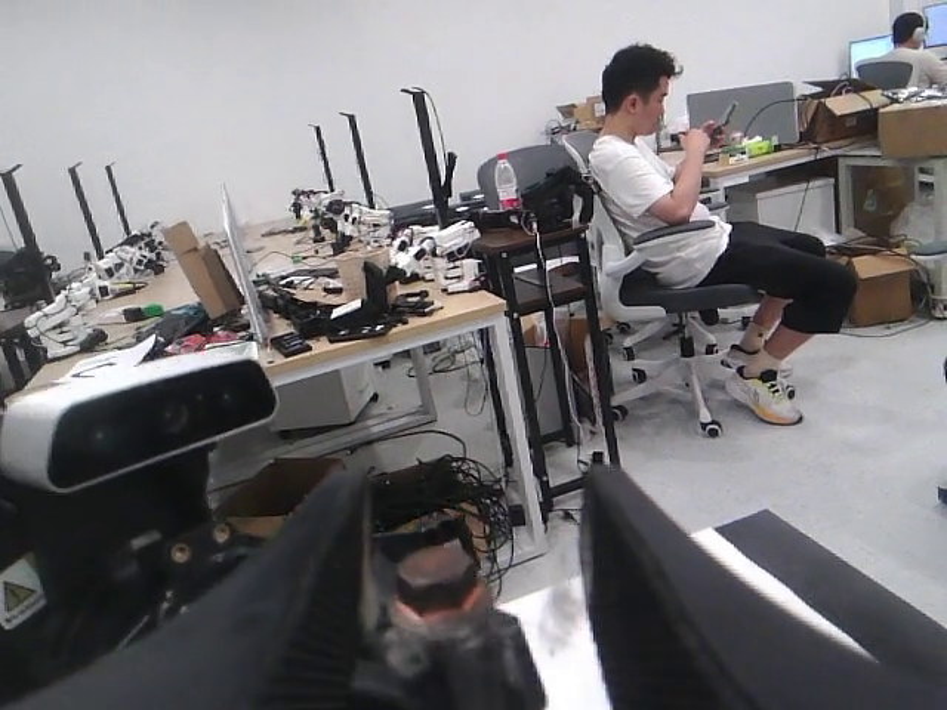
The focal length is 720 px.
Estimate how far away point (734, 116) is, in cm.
342.1
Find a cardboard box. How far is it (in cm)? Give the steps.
Location: (882, 299)
Edge pixels: (878, 255), (883, 323)
Size in pixels = sqrt((883 - 878)^2 + (323 - 255)^2) = 68 px
True size: about 27.5 cm
Depth = focal length * true size / size in pixels = 720 * 27.5 / 68 = 291.2 cm
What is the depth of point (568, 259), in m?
2.24
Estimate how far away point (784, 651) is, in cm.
6.9
